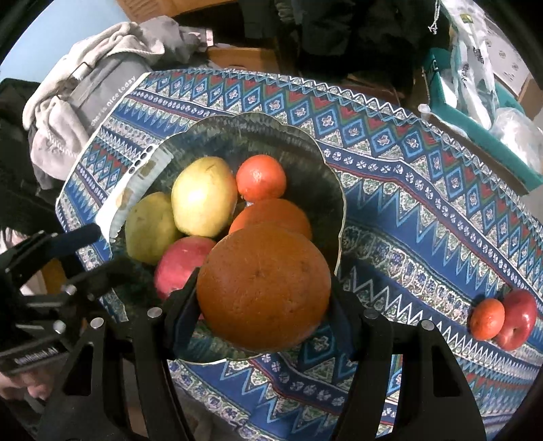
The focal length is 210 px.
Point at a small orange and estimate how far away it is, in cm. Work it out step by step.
Pixel: (261, 178)
Opposite edges: (236, 182), (284, 173)
Apparent span = sqrt((284 - 236)**2 + (182 - 173)**2) = 49 px
Real span ~ 4.4 cm
Depth = focal length * real span / apparent span = 210 * 4.4 / 49 = 18.9 cm
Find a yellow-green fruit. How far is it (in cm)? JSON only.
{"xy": [204, 192], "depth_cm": 17.2}
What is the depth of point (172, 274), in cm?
13.9
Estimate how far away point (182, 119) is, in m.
0.291
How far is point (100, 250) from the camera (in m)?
0.238
